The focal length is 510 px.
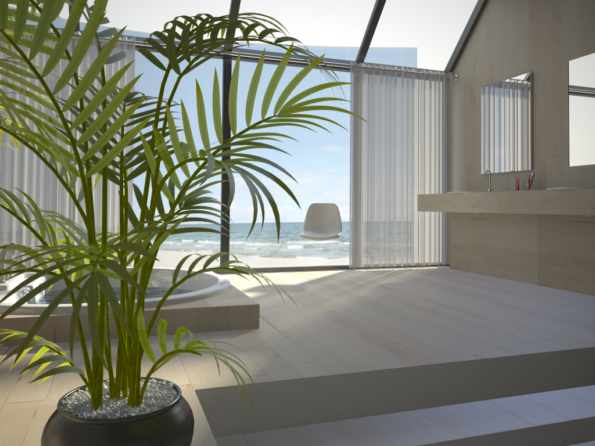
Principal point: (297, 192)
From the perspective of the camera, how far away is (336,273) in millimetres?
4948

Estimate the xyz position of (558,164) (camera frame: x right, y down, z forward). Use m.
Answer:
(2.17, -0.23, 4.27)

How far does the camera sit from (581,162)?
4068 millimetres

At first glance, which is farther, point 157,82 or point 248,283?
point 157,82

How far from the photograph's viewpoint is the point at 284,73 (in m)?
15.5

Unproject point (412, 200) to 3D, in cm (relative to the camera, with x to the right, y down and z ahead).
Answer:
(120, 9, 538)

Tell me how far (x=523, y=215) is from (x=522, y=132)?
77cm

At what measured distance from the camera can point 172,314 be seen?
2540 millimetres

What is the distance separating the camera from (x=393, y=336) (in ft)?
8.33

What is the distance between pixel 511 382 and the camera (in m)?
2.21

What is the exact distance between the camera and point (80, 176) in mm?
974

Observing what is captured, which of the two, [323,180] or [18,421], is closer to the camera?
[18,421]

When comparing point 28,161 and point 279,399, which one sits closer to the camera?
point 279,399

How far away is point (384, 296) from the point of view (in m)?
3.68

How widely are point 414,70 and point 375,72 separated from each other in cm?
43

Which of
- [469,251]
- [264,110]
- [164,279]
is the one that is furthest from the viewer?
[469,251]

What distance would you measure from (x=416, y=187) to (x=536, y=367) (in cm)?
325

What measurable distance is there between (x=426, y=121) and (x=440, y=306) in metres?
2.67

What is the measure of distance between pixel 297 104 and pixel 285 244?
1444cm

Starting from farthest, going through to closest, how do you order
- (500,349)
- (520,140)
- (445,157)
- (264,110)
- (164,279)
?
(445,157)
(520,140)
(164,279)
(500,349)
(264,110)

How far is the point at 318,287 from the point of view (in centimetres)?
408

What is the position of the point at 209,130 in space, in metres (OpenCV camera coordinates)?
(-2.58, -1.79, 15.07)

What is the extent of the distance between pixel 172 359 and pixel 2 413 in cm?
68
